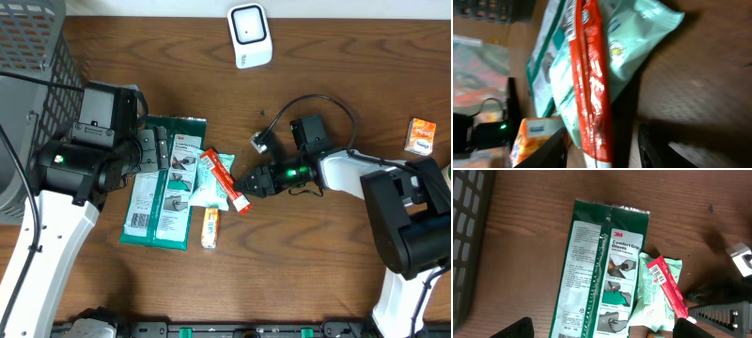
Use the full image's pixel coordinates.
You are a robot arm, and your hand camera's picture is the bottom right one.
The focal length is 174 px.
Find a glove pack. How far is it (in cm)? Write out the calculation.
Location: (601, 277)
Endpoints: (560, 280), (636, 292)
Apparent size = sqrt((636 - 560)^2 + (292 - 280)^2) = 77 px
Physical size ≈ 13.0 cm
Distance from the camera = focal length * physical size / apparent size = 174 * 13.0 / 77 = 29.4 cm
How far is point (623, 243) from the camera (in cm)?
30.6
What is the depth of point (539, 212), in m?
0.306
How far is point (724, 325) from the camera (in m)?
0.260
